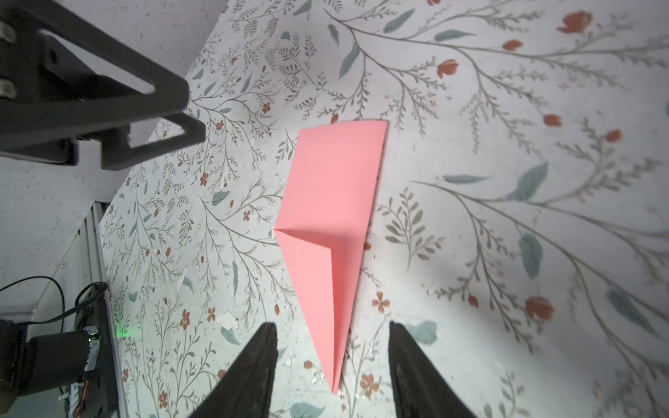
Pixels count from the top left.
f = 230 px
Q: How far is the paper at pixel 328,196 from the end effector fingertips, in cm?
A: 12.9 centimeters
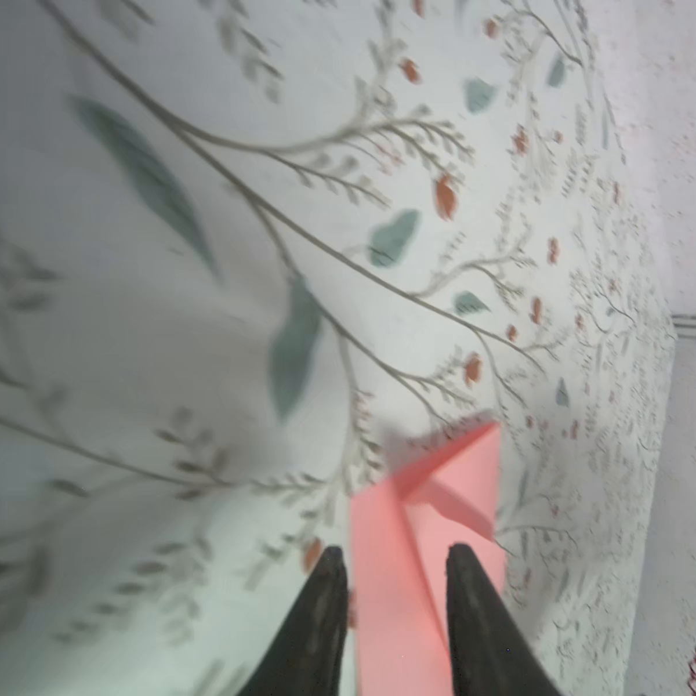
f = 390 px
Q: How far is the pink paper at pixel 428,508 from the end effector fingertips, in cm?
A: 7.5 centimeters
